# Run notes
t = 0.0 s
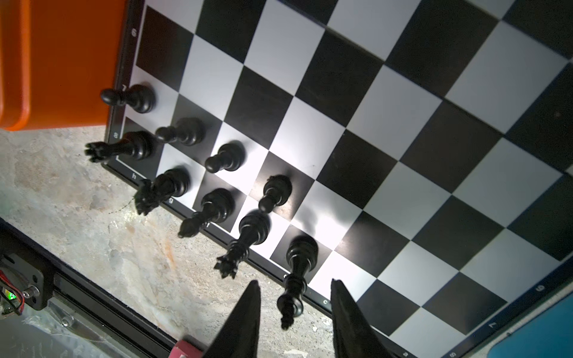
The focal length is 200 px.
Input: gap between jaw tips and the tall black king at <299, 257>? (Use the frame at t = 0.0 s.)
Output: Distance from the claw tips to the tall black king at <299, 257> is estimated at 27 millimetres.
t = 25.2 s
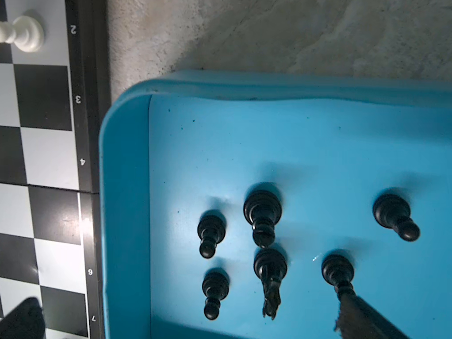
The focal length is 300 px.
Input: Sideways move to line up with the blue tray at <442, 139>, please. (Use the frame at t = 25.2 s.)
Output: The lateral move that lines the hand up with the blue tray at <442, 139> is 117 millimetres right.
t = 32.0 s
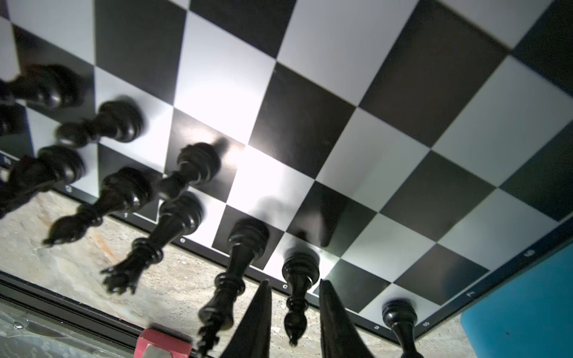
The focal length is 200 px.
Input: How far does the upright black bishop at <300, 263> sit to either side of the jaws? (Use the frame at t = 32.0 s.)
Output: The lateral offset of the upright black bishop at <300, 263> from the gripper fingertips is 4 millimetres right.
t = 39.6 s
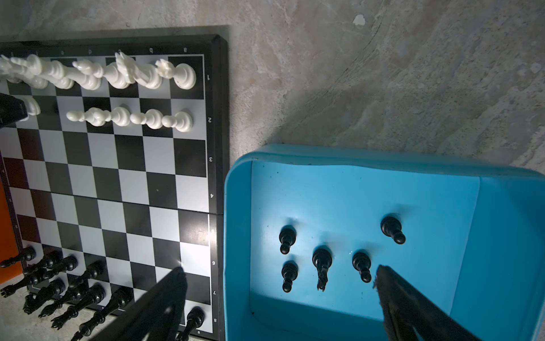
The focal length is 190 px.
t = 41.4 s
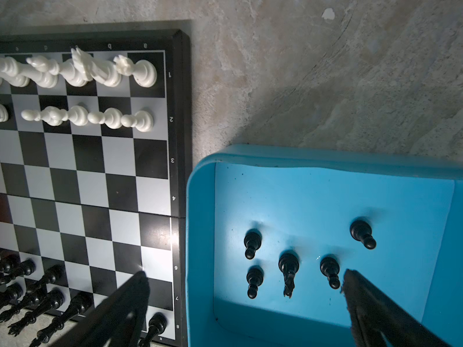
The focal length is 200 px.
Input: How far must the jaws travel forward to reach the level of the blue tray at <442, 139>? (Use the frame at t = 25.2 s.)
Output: Along the gripper's pointing direction, the blue tray at <442, 139> lies ahead of the fingertips by 60 millimetres.
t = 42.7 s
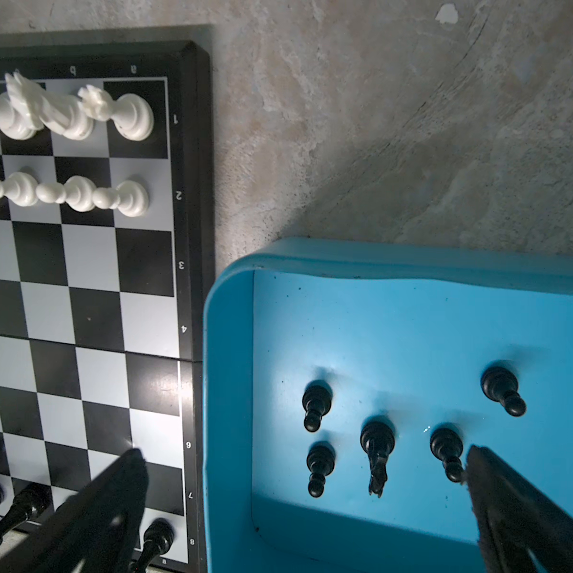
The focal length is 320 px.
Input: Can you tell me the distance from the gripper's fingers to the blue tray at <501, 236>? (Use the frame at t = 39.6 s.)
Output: Measured from the fingertips, the blue tray at <501, 236> is 153 millimetres away.
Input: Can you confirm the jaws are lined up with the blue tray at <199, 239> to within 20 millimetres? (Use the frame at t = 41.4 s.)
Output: no
